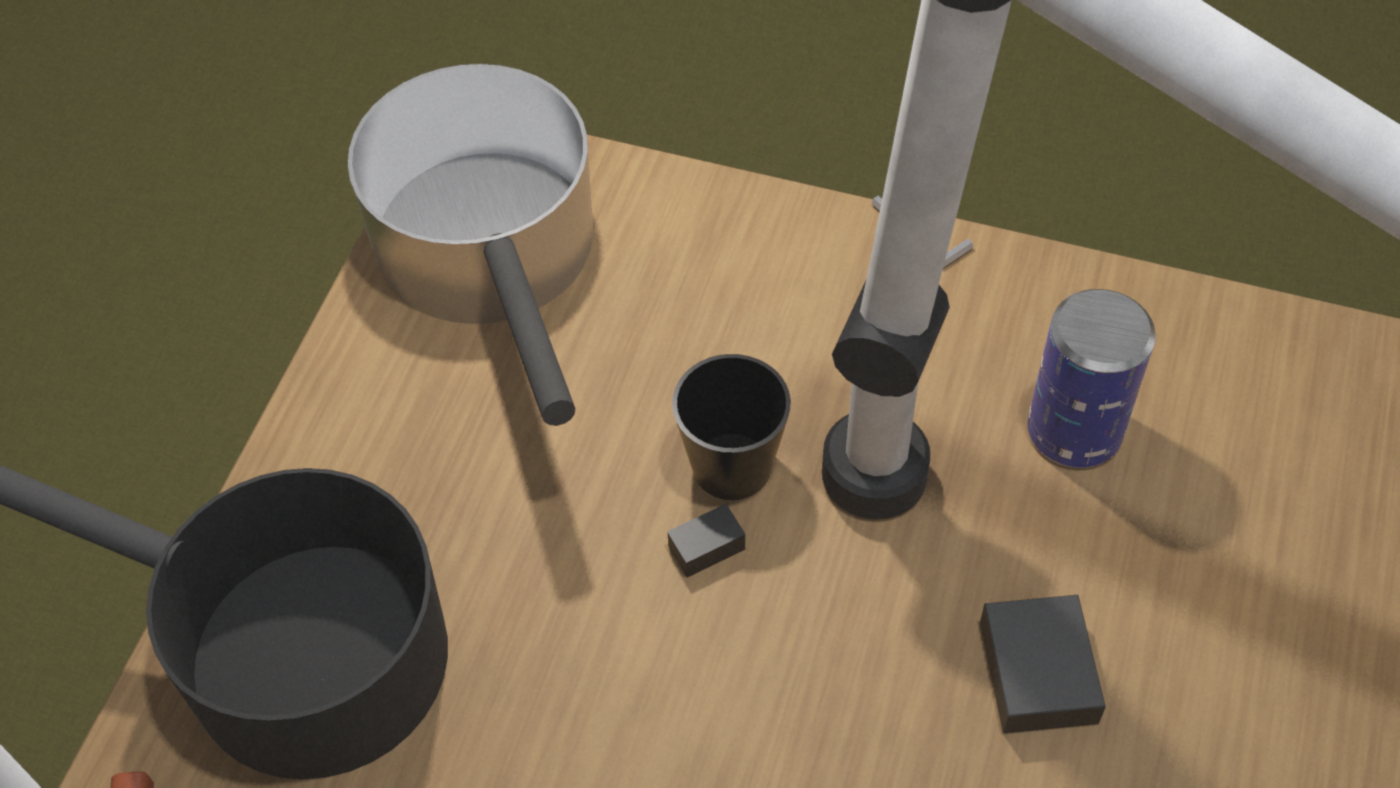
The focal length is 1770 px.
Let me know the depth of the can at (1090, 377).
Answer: The distance from the camera to the can at (1090, 377) is 112.0 cm.
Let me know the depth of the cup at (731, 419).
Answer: The distance from the camera to the cup at (731, 419) is 121.6 cm.
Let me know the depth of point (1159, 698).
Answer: The distance from the camera to point (1159, 698) is 111.4 cm.
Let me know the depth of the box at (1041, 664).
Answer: The distance from the camera to the box at (1041, 664) is 109.9 cm.
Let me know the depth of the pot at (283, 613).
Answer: The distance from the camera to the pot at (283, 613) is 115.5 cm.
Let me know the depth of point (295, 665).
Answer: The distance from the camera to point (295, 665) is 113.4 cm.
